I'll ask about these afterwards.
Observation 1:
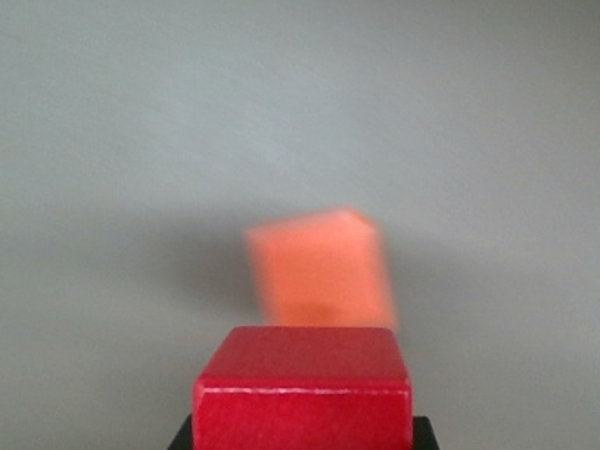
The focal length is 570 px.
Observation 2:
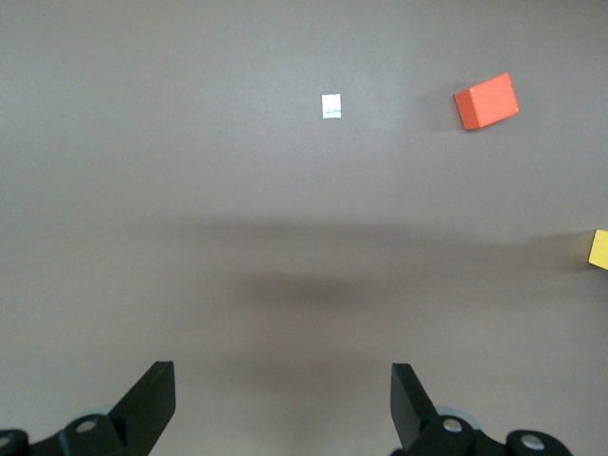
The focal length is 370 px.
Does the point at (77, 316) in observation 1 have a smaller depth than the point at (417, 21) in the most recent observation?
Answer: Yes.
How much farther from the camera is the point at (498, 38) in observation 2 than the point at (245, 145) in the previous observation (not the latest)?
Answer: 17.5 cm.
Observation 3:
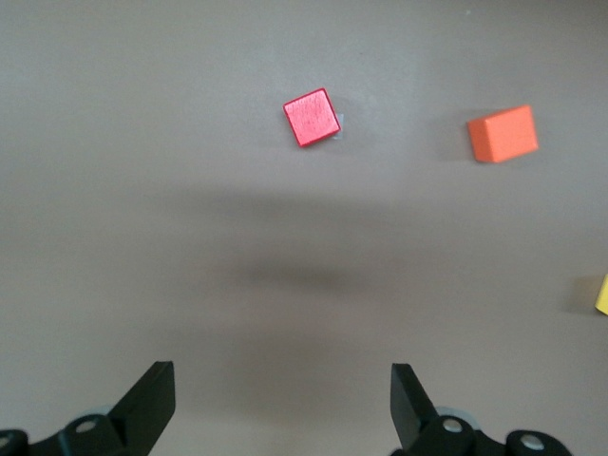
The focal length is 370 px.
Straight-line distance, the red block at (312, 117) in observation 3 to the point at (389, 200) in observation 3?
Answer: 14.6 cm.
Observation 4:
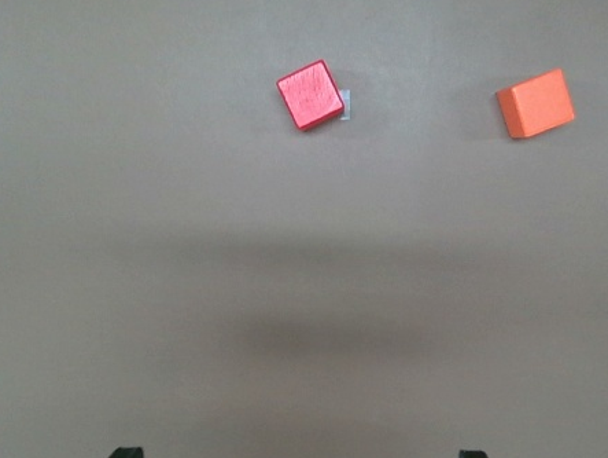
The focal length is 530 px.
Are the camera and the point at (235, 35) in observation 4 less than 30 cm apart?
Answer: No.
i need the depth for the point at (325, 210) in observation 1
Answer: 29.4 cm.
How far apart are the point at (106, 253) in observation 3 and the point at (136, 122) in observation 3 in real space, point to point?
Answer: 17.6 cm.
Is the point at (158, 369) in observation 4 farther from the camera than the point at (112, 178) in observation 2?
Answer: Yes.
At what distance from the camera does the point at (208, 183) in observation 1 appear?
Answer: 29.2 cm.
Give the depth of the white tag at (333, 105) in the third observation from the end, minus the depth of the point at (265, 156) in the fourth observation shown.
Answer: -7.8 cm.
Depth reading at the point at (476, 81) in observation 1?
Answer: 29.1 cm.
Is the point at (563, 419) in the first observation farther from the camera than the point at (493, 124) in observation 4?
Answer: No.
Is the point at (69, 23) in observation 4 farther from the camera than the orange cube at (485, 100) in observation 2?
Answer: Yes.
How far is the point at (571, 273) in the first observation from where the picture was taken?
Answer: 29.9 cm.
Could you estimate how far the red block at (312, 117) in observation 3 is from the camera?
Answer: 39.5 cm.
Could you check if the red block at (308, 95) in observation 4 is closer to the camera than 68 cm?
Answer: Yes.
